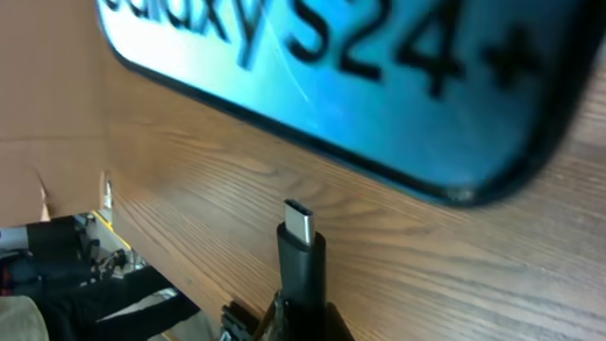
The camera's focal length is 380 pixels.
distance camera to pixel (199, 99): 496 millimeters
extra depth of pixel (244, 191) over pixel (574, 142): 234 millimeters
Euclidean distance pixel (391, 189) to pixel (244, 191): 203 millimeters
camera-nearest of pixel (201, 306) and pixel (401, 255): pixel (401, 255)
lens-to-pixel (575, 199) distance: 230 millimeters
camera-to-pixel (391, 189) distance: 319 millimeters
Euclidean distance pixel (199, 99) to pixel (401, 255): 326 millimeters
